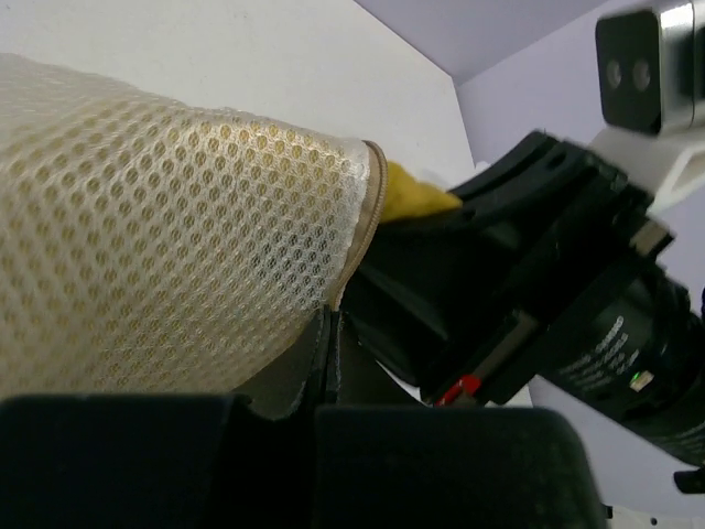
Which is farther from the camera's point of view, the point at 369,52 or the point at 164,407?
the point at 369,52

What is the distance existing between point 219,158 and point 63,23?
0.28m

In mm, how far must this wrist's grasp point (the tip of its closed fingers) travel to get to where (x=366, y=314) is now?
19

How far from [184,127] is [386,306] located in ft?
0.30

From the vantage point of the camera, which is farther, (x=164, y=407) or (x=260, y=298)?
(x=260, y=298)

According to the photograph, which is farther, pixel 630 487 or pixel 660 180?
pixel 630 487

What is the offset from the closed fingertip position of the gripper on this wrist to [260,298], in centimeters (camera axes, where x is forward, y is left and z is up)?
(-1.8, 2.2, 0.8)

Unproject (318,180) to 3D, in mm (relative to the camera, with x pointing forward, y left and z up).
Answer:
(128, 9, 26)

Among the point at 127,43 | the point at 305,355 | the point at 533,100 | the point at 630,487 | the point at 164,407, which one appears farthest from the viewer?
the point at 533,100

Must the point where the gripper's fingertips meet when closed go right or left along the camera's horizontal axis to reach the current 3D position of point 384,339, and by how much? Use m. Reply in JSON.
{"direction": "right", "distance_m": 0.019}

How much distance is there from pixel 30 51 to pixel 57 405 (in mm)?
335

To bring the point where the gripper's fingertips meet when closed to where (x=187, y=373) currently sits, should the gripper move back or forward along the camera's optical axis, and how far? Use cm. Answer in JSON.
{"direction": "back", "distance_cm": 1.9}

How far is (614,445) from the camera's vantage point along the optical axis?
28.15 inches

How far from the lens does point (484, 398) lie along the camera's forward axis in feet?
0.49

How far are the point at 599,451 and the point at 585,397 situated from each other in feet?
2.32

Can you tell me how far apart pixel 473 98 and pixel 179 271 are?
0.89 meters

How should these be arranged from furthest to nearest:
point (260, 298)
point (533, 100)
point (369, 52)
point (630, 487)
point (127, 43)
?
point (533, 100) > point (630, 487) > point (369, 52) > point (127, 43) > point (260, 298)

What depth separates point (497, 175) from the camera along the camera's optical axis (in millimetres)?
158

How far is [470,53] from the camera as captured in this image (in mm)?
809

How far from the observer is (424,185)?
0.16 meters

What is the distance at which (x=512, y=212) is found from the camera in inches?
5.37

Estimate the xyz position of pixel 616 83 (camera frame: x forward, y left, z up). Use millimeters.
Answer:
(158, -98, 68)

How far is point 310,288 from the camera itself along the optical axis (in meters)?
0.14

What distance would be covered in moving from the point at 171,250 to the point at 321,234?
43 mm

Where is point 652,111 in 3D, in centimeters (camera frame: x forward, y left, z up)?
(14.3, -10.1, 5.2)

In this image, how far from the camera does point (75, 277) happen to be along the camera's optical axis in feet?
0.36

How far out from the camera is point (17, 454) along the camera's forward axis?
0.03 metres
